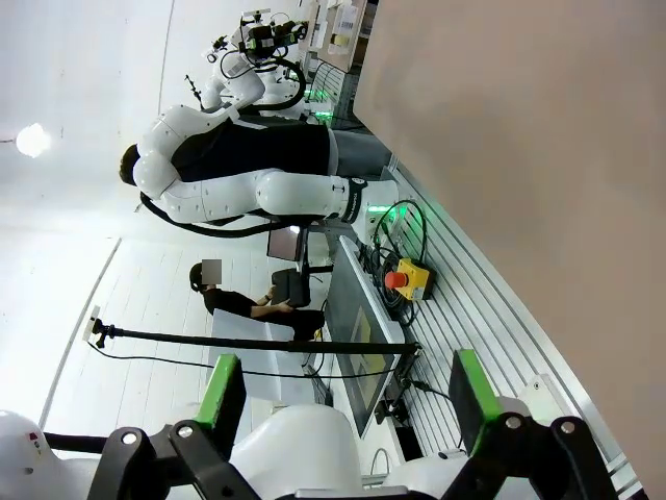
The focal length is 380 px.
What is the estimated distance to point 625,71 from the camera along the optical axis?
24.0cm

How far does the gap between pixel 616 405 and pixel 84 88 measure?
16.938ft

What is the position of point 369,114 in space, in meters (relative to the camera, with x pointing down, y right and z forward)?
(-0.368, 0.093, 0.925)

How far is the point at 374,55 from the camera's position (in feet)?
3.037

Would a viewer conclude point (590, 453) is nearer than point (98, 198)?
Yes

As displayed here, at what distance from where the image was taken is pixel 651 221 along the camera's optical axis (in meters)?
0.229

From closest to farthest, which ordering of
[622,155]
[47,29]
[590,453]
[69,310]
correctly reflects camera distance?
[590,453] < [622,155] < [69,310] < [47,29]

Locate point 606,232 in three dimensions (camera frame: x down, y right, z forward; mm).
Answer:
(-21, 246, 278)

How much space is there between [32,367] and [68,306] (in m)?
0.681

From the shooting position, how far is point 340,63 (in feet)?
6.092

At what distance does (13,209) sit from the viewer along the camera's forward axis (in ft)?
11.190

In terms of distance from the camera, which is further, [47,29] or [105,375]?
[47,29]

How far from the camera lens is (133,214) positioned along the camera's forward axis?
155.55 inches

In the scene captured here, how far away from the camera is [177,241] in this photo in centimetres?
371.1

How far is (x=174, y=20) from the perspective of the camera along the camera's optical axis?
3579 millimetres

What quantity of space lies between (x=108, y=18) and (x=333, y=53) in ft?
11.356

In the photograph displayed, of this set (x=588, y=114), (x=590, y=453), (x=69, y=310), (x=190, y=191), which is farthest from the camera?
(x=69, y=310)

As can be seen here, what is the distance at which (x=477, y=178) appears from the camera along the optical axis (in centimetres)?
48.0

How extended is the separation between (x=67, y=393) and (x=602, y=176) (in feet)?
9.500

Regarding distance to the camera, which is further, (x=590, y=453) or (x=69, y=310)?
(x=69, y=310)

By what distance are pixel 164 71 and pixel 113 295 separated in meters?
2.776

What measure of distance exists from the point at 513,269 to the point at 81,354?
288.9cm

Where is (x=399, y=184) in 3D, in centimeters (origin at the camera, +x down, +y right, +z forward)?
(-20.0, 18.2, 103.3)
